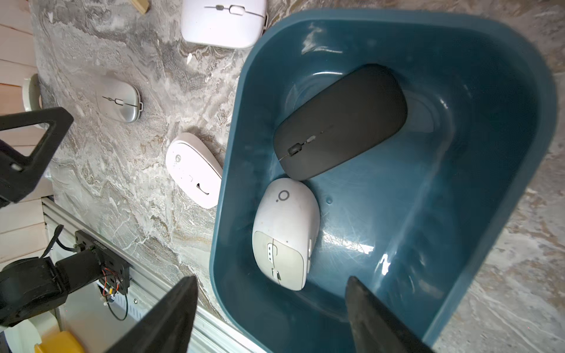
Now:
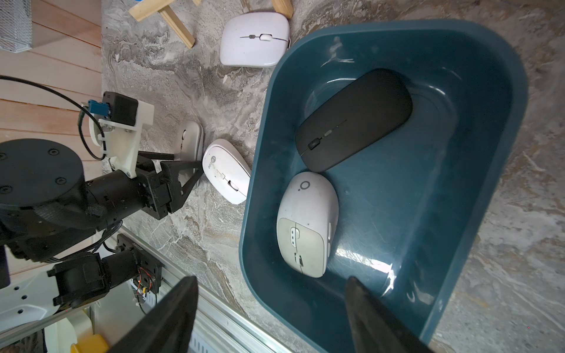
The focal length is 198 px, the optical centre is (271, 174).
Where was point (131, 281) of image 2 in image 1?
[97, 281]
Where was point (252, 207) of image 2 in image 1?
[223, 219]
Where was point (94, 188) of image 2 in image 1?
moved
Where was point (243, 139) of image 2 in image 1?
[213, 134]
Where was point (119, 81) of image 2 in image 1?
[56, 49]
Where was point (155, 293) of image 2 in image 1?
[124, 293]
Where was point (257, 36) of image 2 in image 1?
[226, 8]
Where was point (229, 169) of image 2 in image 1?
[198, 170]
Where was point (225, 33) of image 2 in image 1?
[186, 1]
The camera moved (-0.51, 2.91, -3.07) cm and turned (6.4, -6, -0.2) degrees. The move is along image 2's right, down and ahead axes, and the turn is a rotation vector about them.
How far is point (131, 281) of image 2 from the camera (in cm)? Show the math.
Same point in image 1: (97, 281)
Lens distortion: small, but non-square pixels can throw off triangulation
Estimated depth ≈ 53.0 cm
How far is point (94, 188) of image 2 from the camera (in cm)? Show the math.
Same point in image 1: it moved, so can't triangulate
Estimated depth ≈ 22.0 cm
